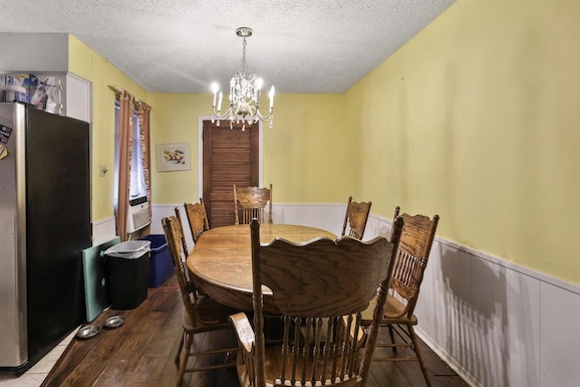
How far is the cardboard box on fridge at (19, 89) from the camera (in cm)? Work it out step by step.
Edge pixels: (0, 84), (38, 84)
Real span ≈ 31.7 cm
Span in the image = 38 - 0 = 38 px
Focal length ≈ 300 px
Depth = focal length × real span / span in the image = 300 × 31.7 / 38 = 250.3 cm
